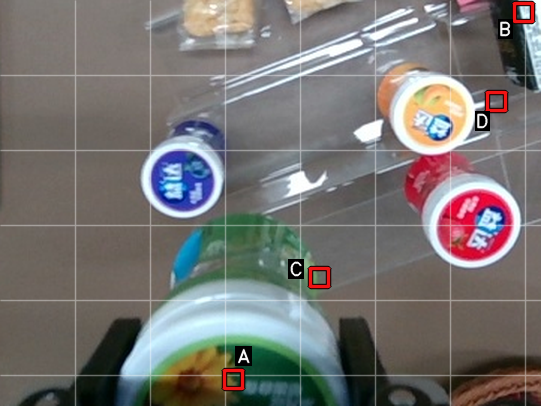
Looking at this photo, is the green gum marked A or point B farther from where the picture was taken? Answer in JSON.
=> {"result": "point B"}
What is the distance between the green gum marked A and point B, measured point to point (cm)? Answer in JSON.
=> {"result_cm": 35}
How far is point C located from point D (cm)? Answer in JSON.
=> {"result_cm": 24}
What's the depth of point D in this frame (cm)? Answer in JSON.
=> {"result_cm": 54}
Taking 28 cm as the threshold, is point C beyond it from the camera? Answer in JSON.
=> {"result": true}
